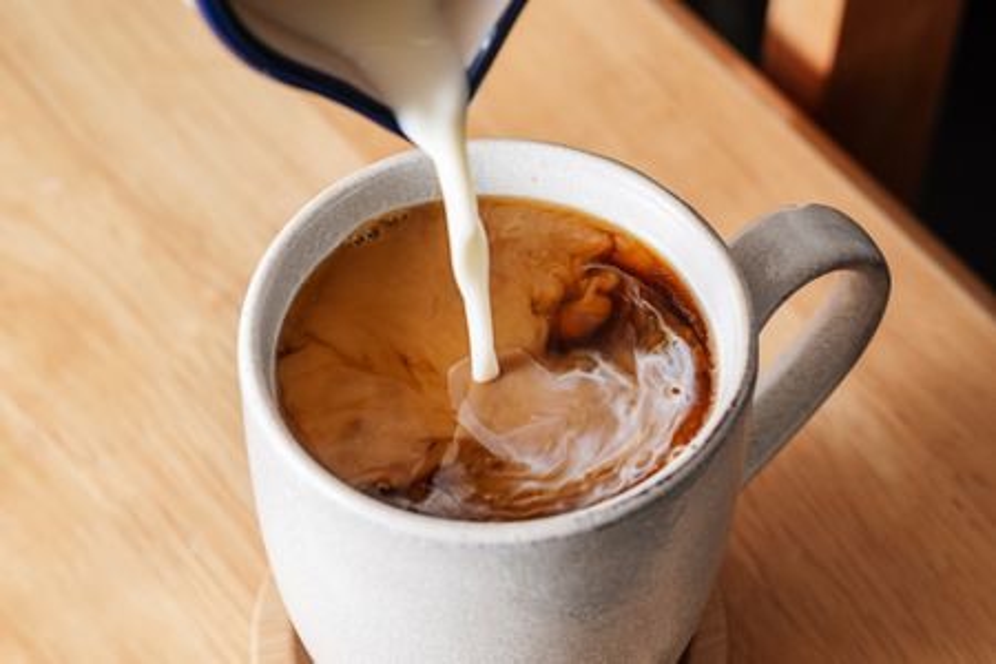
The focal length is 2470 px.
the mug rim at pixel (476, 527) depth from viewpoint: 389 mm
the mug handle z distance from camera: 454 mm
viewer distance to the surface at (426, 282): 453 mm
